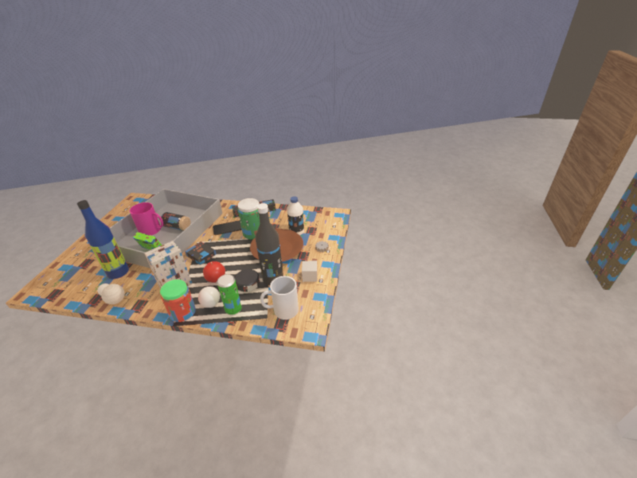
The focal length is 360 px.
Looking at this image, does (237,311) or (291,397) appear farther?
(291,397)

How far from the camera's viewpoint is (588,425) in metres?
1.739

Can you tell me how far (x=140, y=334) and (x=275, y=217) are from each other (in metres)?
1.346

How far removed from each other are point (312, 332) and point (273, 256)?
0.892 feet

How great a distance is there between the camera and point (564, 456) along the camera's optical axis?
163.3cm

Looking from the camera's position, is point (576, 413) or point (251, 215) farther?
point (576, 413)

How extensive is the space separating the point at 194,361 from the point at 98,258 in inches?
42.20

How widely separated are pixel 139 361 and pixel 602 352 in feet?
8.812

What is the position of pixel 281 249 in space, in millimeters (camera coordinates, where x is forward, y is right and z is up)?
(1377, -143, -42)

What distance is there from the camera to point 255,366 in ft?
6.688

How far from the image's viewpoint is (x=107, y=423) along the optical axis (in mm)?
1809

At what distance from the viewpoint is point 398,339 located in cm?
215.6

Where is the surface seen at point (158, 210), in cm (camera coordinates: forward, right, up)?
(162.4, -72.9, 12.9)

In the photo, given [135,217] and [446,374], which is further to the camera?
[446,374]

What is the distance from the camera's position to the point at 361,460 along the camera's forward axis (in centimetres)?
164.5

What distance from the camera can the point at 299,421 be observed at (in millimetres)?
1789

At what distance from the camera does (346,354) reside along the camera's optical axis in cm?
208.8
